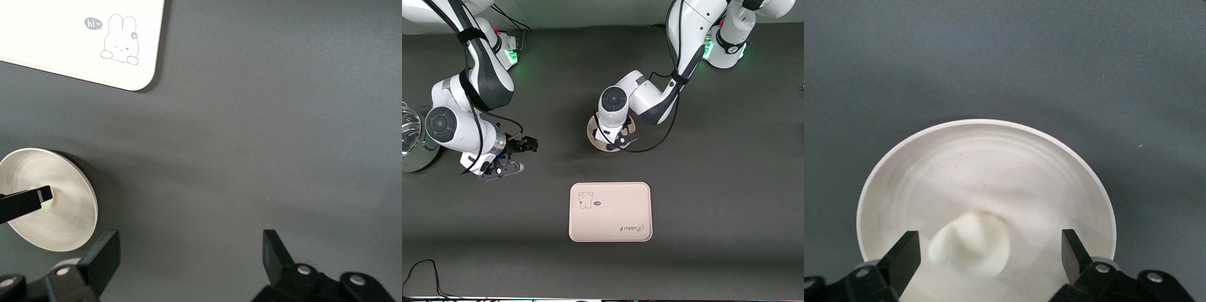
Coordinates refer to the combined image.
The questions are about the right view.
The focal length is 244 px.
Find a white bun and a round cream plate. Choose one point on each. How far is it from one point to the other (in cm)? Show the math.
White bun: pixel (971, 245), depth ~ 21.5 cm
Round cream plate: pixel (992, 130), depth ~ 17.5 cm
Offset across the image ~ 10.1 cm
Depth offset = 21.5 - 17.5 = 4.0 cm
Distance = sqrt(offset across the image**2 + depth offset**2) = sqrt(10.1**2 + 4.0**2) = 10.9 cm
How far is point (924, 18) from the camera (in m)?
0.168
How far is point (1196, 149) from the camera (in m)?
0.186
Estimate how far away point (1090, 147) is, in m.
0.190
